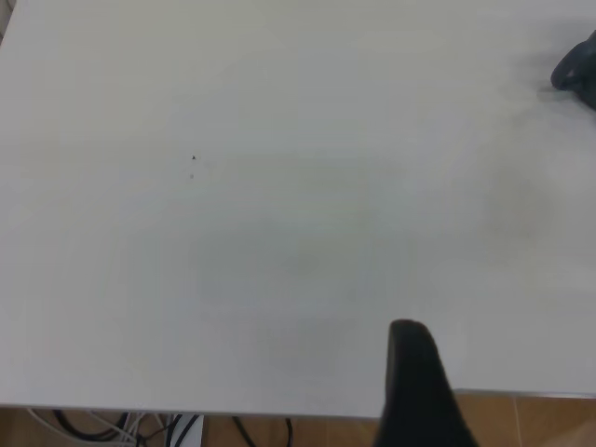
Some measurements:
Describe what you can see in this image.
A mostly empty white tabletop fills the view, with a couple of tiny dark specks on it. A dark object is partly visible at the upper right edge, and a dark, blurry shape that is likely part of the gripper rises from the bottom. Below the table's front edge, several cables lie against a brown floor.
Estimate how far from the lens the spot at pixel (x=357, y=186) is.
roughly 55.2 centimeters
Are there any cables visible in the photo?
Yes, there are cables beyond the table's edge at the bottom left.
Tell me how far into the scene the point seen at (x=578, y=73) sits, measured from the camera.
roughly 56.7 centimeters
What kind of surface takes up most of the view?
A plain white tabletop
